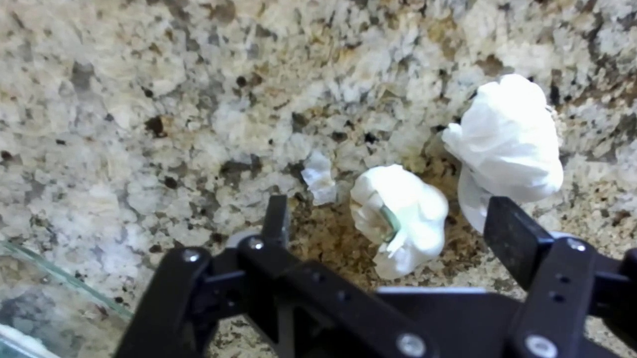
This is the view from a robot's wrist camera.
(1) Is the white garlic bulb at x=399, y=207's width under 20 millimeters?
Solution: nope
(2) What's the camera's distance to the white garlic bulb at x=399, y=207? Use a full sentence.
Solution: From where the picture was taken, the white garlic bulb at x=399, y=207 is about 15.3 centimeters away.
